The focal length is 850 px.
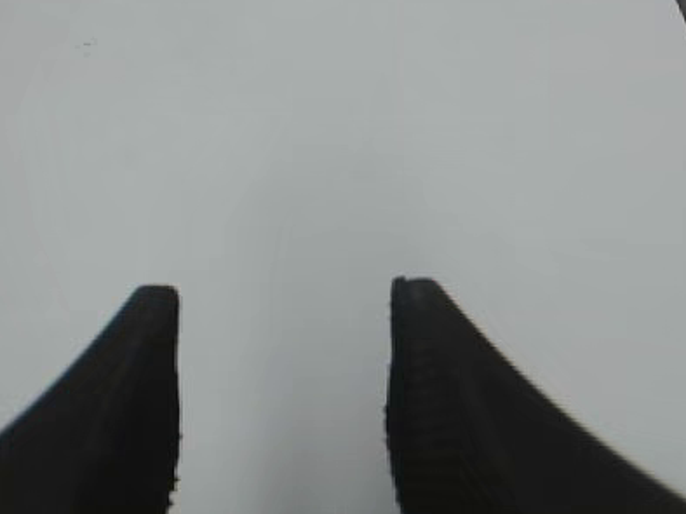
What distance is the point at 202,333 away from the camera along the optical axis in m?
0.348

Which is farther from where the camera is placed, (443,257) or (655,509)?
(443,257)

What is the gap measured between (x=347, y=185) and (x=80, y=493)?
1.042 ft

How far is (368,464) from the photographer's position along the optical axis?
1.074 ft

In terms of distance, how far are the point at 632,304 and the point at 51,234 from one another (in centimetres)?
24.7

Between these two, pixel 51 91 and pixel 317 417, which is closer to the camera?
pixel 317 417

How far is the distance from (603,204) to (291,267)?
140 millimetres

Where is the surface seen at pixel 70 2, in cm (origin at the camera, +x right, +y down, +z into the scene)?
(-14.6, -13.6, 44.1)

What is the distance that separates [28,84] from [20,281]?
0.364ft

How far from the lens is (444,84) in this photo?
0.415 meters

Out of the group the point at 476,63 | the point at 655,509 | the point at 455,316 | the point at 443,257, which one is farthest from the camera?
the point at 476,63

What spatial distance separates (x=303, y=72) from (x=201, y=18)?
6.6 cm

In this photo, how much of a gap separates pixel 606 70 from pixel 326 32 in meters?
0.140

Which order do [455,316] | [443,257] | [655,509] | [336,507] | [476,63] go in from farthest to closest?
1. [476,63]
2. [443,257]
3. [336,507]
4. [455,316]
5. [655,509]

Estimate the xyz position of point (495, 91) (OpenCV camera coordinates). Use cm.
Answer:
(7.4, -8.0, 41.3)

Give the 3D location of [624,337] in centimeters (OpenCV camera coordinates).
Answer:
(11.2, 3.1, 35.6)

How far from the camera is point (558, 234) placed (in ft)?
1.235

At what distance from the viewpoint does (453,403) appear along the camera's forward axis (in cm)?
8.9

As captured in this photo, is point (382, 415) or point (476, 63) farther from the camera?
point (476, 63)

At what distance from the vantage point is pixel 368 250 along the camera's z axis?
0.369 metres

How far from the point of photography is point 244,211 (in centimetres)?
37.7

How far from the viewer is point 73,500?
0.233 feet

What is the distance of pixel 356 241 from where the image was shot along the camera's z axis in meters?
0.371
